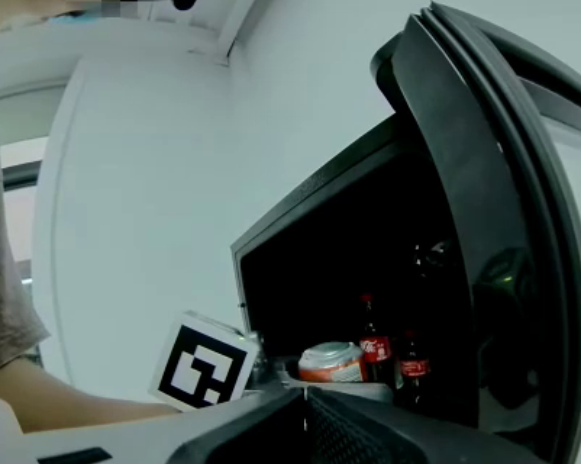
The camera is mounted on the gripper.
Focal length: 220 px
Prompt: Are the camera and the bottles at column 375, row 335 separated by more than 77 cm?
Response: no

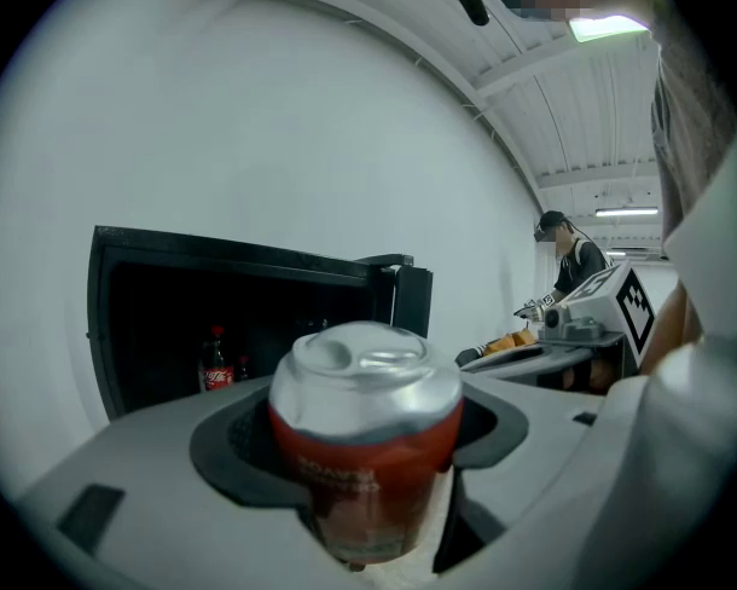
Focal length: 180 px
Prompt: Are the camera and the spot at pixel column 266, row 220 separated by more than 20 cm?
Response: yes

